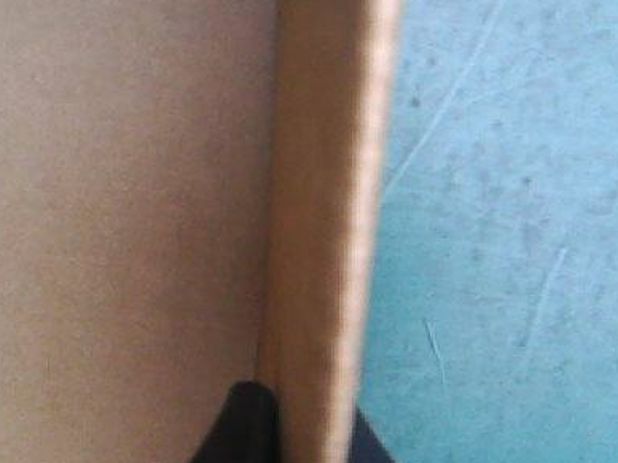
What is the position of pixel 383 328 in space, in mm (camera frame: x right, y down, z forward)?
(17, 22, 182)

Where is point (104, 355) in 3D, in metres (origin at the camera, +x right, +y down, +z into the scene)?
(-0.046, 0.028, 0.177)

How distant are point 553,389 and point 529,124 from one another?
0.205ft

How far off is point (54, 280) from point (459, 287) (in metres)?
0.091

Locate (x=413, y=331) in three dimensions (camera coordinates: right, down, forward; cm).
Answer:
(2.4, 2.3, 18.3)

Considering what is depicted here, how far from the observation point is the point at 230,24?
0.543ft

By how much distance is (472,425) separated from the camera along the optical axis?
188 millimetres

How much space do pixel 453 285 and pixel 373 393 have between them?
3.1 centimetres

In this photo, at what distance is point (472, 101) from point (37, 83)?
0.307 feet

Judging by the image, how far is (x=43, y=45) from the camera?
0.537 feet

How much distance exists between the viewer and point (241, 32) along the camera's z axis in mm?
166

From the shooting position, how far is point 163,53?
16.6 cm

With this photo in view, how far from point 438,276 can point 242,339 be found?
0.154 feet

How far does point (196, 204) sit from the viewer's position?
17.2 cm

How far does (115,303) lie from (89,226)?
18 mm

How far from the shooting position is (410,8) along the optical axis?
16.9cm

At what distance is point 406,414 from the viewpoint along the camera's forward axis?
0.186m

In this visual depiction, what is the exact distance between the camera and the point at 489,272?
0.182 meters
